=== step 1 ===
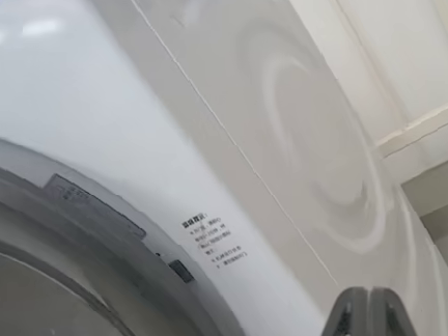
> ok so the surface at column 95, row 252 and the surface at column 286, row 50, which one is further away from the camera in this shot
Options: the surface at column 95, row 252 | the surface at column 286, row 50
the surface at column 286, row 50
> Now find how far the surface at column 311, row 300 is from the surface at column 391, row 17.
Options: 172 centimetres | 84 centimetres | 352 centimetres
84 centimetres
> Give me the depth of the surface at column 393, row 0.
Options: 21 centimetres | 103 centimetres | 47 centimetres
103 centimetres
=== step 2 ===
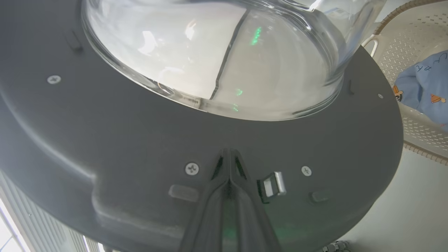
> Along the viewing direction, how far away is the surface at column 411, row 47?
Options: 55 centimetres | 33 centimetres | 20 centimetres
33 centimetres
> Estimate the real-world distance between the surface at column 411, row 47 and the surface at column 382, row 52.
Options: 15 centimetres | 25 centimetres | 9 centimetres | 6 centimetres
6 centimetres
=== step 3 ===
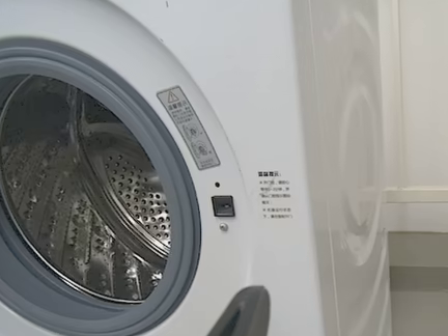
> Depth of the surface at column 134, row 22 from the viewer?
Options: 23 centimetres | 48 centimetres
48 centimetres
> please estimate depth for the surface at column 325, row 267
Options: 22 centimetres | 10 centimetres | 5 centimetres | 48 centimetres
48 centimetres
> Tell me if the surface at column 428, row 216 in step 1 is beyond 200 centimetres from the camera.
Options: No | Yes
No
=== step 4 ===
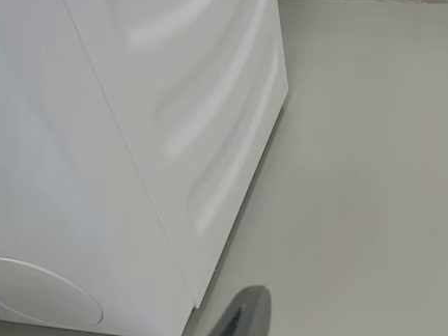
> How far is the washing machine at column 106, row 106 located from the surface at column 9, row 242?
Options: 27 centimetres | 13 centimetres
13 centimetres
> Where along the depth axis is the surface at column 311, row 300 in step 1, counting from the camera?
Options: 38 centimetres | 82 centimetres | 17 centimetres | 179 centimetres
38 centimetres
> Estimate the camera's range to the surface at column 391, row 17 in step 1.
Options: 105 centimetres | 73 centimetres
105 centimetres
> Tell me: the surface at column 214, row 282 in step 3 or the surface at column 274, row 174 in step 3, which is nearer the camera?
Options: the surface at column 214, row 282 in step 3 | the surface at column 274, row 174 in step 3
the surface at column 274, row 174 in step 3
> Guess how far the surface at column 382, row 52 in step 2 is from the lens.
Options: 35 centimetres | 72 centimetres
35 centimetres
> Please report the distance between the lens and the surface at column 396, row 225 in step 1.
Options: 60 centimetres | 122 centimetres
60 centimetres
